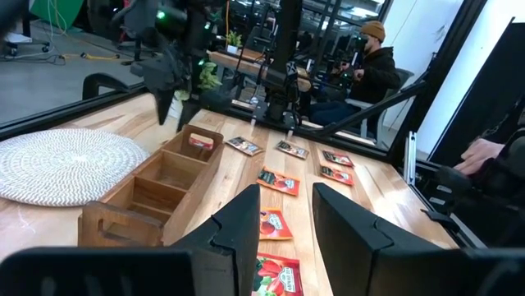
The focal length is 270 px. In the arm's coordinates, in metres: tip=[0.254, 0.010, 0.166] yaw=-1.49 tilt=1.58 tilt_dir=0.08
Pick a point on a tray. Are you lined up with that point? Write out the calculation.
Tray: pixel (157, 185)
Spot straight below the gripper: below the picture
Gap right in the picture ≈ -0.107 m
Gap up in the picture ≈ 0.181 m
Picture right, in the arm's axes = (cos(yaw), sin(yaw)) = (cos(-1.49), sin(-1.49)) = (0.081, -0.997)
Picture up, in the arm's axes = (-sin(yaw), cos(yaw)) = (0.997, 0.081)
Move = gap right * picture right + gap up * picture up = -0.107 * (0.081, -0.997) + 0.181 * (0.997, 0.081) = (0.172, 0.121) m
New position = tip + move = (0.254, 0.010) + (0.172, 0.121) = (0.426, 0.131) m
Length of the move = sqrt(0.172^2 + 0.121^2) = 0.210 m
Lined up (within 0.02 m)? 0.210 >= 0.02, so no
